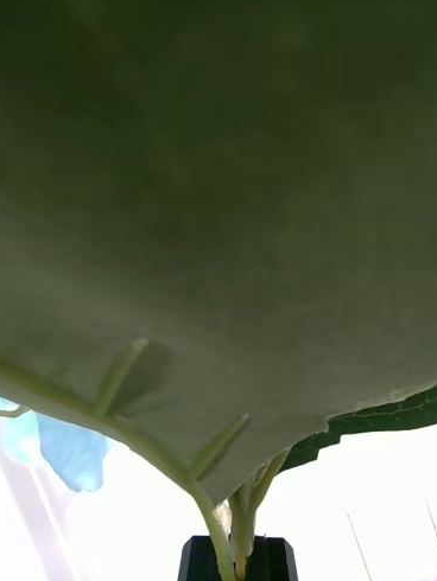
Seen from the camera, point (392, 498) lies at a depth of 0.293 m.
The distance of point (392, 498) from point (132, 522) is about 0.179 m.
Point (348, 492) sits 0.297 m from the camera.
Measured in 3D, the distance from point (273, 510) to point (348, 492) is 0.051 m.
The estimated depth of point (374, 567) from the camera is 0.297 m.
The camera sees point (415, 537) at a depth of 0.292 m.
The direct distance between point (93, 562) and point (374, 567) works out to 0.200 m.
